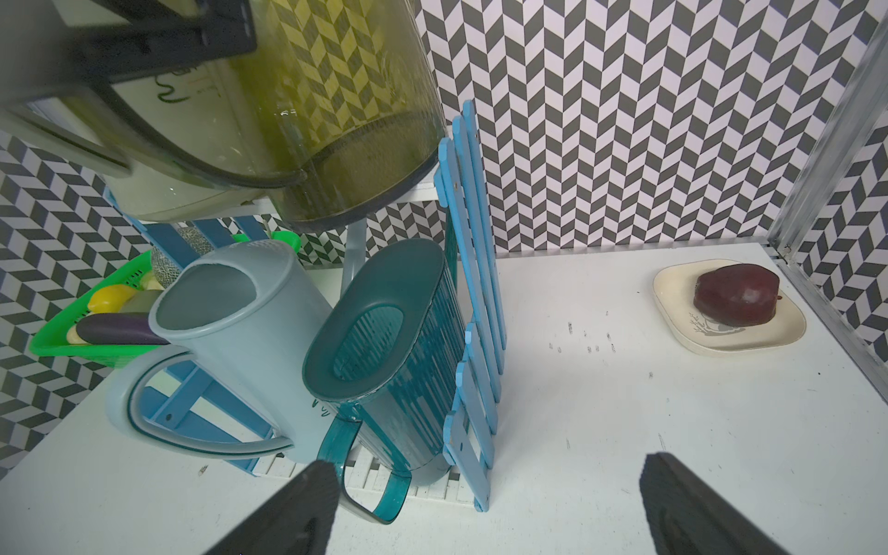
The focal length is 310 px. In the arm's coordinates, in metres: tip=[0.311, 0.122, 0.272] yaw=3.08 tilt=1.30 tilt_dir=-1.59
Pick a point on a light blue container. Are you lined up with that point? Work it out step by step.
Light blue container: pixel (250, 326)
Spot straight below the gripper: below the image
Error right in the image: about -0.160 m
Error up in the image: about 0.109 m
Image right, in the arm's axes = (cos(yaw), sin(yaw)) = (cos(3.08), sin(3.08)) = (-0.998, 0.062)
Image up, in the arm's axes = (-sin(yaw), cos(yaw)) = (-0.062, -0.998)
Move = error right * image right + error up * image up = -0.160 * (-0.998, 0.062) + 0.109 * (-0.062, -0.998) = (0.153, -0.119) m
Goal = tip + move = (0.311, 0.122) + (0.153, -0.119) = (0.464, 0.003) m
Distance to move = sqrt(0.153^2 + (-0.119)^2) = 0.194 m
Lined up (within 0.02 m)? 0.194 >= 0.02, so no
